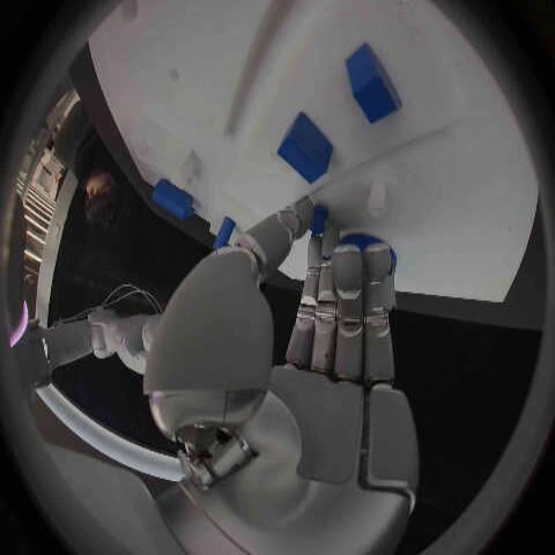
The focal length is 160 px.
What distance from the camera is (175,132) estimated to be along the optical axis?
95 mm

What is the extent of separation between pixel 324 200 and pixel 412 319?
28.2 cm

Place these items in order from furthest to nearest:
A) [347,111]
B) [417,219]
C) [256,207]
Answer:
[256,207] > [417,219] > [347,111]

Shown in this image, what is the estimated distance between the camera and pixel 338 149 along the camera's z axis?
64 millimetres

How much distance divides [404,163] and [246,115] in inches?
3.32

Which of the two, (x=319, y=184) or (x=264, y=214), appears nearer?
(x=319, y=184)

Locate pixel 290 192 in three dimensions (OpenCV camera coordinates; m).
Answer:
(0.008, -0.052, 0.114)

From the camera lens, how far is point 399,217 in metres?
0.083

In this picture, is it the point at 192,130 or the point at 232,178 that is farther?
the point at 232,178

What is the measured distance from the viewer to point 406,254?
10.8 cm

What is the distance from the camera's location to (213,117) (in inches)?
2.93

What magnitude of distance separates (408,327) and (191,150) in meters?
0.394

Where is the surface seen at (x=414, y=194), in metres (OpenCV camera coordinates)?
(0.075, -0.037, 0.064)

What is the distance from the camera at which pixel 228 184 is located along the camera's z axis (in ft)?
0.461

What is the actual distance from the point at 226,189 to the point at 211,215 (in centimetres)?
10.6

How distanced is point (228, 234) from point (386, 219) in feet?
0.544

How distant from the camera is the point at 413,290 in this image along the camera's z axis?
0.148 meters

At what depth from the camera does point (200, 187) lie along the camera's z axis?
17.0cm

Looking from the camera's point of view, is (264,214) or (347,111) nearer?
(347,111)

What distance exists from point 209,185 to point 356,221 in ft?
0.503

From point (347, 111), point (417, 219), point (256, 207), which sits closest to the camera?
point (347, 111)

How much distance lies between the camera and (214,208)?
0.207m

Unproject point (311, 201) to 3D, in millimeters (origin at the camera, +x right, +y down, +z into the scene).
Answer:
(24, -46, 112)
